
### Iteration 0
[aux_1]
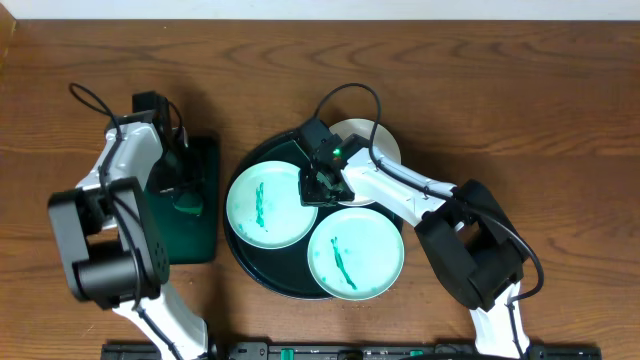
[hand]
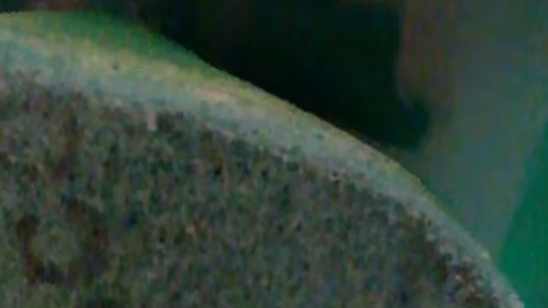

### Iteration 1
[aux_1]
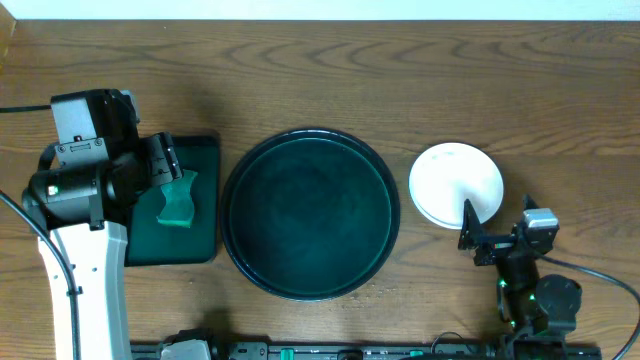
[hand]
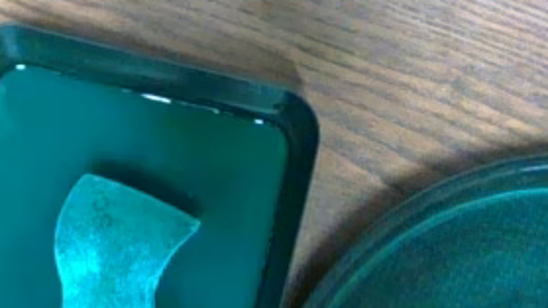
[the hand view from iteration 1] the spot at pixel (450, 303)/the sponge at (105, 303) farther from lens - the spot at pixel (450, 303)
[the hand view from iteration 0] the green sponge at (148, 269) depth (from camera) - 6 centimetres
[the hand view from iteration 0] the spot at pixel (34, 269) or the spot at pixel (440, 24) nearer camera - the spot at pixel (34, 269)
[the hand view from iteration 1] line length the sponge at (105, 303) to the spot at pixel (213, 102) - 13 centimetres
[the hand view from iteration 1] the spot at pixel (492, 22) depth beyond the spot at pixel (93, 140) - 6 centimetres
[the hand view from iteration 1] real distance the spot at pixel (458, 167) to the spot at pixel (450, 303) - 8 centimetres
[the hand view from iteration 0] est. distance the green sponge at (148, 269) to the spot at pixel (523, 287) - 6 centimetres
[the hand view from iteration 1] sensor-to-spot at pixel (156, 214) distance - 32 centimetres
